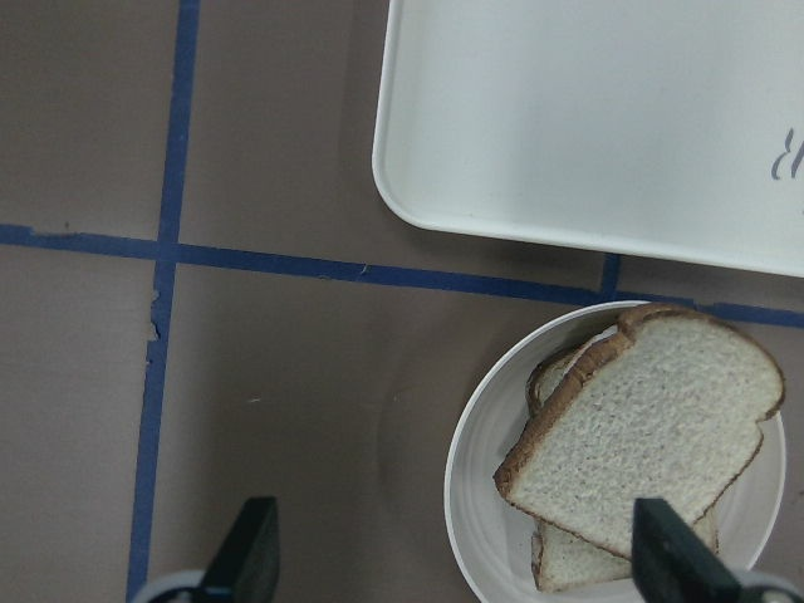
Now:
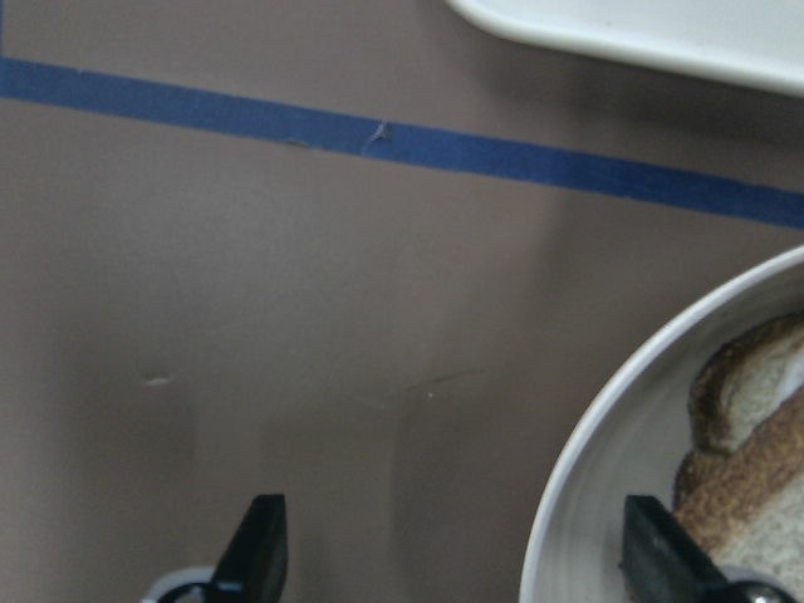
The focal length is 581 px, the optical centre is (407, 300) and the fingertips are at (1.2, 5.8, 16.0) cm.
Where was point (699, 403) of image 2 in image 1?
[529, 394]
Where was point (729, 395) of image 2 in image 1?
[538, 387]
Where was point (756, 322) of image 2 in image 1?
[552, 351]
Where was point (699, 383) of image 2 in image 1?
[528, 384]
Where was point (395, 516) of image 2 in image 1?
[379, 466]
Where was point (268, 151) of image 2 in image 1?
[310, 281]
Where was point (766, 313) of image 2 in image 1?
[557, 347]
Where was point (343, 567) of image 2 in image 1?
[352, 498]
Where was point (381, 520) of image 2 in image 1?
[372, 468]
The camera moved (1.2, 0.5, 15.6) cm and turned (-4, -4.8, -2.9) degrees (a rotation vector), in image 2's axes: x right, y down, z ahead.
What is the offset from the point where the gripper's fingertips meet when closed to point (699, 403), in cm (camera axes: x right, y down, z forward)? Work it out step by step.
Same point in image 1: (529, 394)
Lens distortion: small
Without the rotation = (529, 394) rotated by (4, 4.8, 2.9) degrees = (575, 362)
Parallax in x = 575 - 699 = -124 px
Pixels from centre = 575 - 407 = 168 px
Depth = (focal length · move right - pixels from centre · move ahead) / parallax = (581 · 1.2 - 168 · 15.6) / (-124) = (697.2 - 2620.8) / (-124) = -1923.6 / (-124) = 15.5 cm
Right of the camera = (x - centre x) · depth / focal length = (699 - 407) · 15.5 / 581 = 7.8 cm
Down from the camera = (y - centre y) · depth / focal length = (403 - 300) · 15.5 / 581 = 2.7 cm
From the fingertips = (right, down, depth) - fingertips = (7.8, 2.7, 15.5) - (1.2, 5.8, 16.0) = (6.6, -3.1, -0.5) cm
Would closing now pinch that exact spot? no
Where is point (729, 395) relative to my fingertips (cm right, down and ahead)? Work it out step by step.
Same point in image 1: (538, 387)
Lens distortion: small
Without the rotation = (538, 387) rotated by (4, 4.8, 2.9) degrees = (585, 355)
Parallax in x = 585 - 729 = -144 px
Pixels from centre = 585 - 407 = 178 px
Depth = (focal length · move right - pixels from centre · move ahead) / parallax = (581 · 1.2 - 178 · 15.6) / (-144) = (697.2 - 2776.8) / (-144) = -2079.6 / (-144) = 14.4 cm
Right of the camera = (x - centre x) · depth / focal length = (729 - 407) · 14.4 / 581 = 8.0 cm
Down from the camera = (y - centre y) · depth / focal length = (395 - 300) · 14.4 / 581 = 2.4 cm
From the fingertips = (right, down, depth) - fingertips = (8.0, 2.4, 14.4) - (1.2, 5.8, 16.0) = (6.8, -3.4, -1.6) cm
Would closing now pinch that exact spot? no
